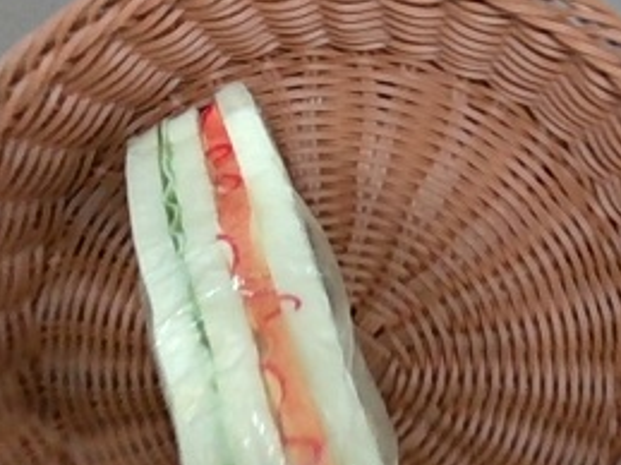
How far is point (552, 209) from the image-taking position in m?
0.324

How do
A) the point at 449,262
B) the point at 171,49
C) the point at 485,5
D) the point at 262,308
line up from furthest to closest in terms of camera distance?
the point at 449,262 → the point at 171,49 → the point at 485,5 → the point at 262,308

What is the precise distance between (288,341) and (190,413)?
0.031 m

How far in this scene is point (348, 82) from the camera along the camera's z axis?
0.320 m

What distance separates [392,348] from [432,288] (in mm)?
26

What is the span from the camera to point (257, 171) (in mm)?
279

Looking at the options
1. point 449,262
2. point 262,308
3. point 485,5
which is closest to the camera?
point 262,308

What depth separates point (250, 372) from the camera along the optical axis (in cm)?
24.2

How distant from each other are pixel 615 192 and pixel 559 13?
7.7 centimetres

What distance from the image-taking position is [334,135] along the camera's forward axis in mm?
322

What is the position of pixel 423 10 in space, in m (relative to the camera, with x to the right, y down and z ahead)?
(0.035, -0.069, 0.288)

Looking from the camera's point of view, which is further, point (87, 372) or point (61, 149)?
point (87, 372)

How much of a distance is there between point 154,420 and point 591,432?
15.9cm

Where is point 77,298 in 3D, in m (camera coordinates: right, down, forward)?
(-0.084, 0.024, 0.338)

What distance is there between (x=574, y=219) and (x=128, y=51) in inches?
6.38

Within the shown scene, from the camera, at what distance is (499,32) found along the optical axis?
286mm

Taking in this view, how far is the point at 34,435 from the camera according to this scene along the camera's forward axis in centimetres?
34.5

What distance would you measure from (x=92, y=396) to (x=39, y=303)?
0.129 ft

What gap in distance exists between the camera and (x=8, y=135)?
0.954ft

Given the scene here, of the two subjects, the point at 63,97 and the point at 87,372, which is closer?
the point at 63,97

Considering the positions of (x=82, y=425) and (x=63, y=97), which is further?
(x=82, y=425)

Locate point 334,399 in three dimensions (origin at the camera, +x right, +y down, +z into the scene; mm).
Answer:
(6, 42, 238)

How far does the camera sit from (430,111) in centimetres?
32.0
